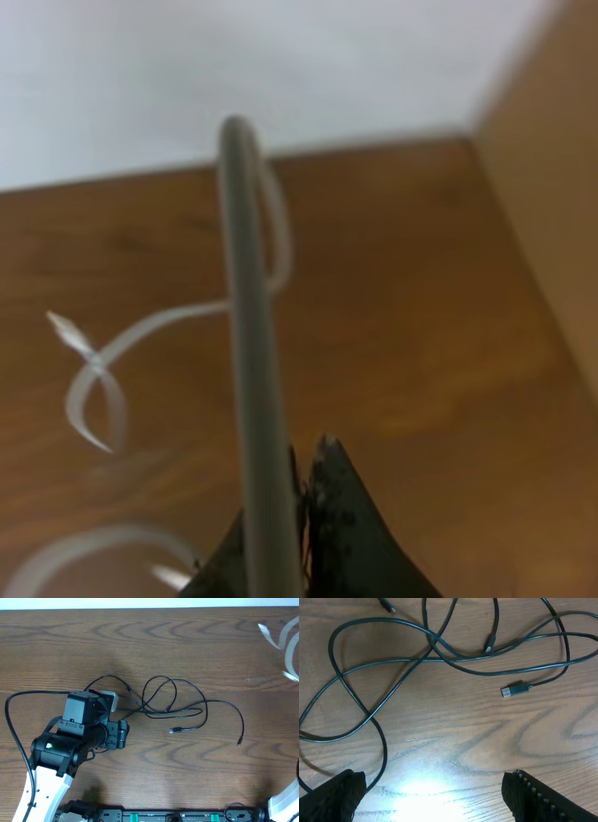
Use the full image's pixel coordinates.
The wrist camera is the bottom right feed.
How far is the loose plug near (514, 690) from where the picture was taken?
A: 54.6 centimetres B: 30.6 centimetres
B
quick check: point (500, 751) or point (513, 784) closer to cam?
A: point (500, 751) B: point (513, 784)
B
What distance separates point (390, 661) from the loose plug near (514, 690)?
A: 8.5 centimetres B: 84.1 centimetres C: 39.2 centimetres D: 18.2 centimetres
D
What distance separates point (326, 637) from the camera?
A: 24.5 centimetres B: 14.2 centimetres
A
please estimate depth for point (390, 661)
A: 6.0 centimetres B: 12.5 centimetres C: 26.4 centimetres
C
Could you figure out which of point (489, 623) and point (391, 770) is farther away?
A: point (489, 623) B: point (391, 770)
A
